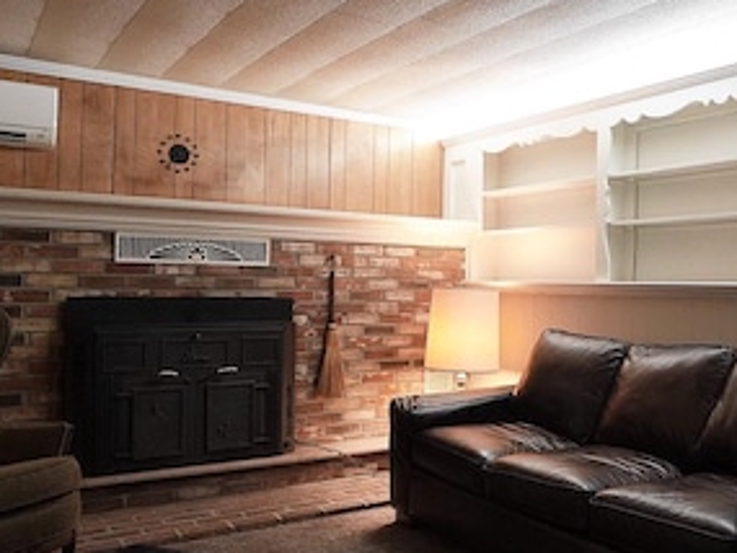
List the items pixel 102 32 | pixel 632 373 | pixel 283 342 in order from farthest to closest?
pixel 283 342, pixel 102 32, pixel 632 373

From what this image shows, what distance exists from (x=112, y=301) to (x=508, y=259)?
2276 millimetres

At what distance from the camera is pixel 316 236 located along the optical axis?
489 cm

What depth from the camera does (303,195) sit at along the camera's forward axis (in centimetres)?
505

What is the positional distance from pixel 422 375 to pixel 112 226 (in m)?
2.00

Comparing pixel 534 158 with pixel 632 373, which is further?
pixel 534 158

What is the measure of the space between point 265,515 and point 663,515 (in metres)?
2.16

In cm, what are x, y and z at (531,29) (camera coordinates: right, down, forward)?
(72, -108, 342)

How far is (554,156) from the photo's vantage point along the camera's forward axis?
4.78m

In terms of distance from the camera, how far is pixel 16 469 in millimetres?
2850

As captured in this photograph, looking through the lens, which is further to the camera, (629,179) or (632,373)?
(629,179)

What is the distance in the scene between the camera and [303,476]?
4540 mm

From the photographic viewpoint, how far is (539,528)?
8.88 feet

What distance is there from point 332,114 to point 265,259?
1028 mm

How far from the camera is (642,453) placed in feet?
9.74

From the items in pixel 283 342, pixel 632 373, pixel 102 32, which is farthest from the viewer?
pixel 283 342

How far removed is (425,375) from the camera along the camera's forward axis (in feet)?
17.0

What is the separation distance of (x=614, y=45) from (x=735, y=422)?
1848 mm

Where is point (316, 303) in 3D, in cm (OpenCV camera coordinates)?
(-27, 16, 490)

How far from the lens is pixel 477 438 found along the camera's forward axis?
330 cm

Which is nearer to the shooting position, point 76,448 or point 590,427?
point 590,427

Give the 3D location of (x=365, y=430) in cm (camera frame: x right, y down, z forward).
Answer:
(1, 94, 501)

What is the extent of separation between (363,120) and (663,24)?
2.37m
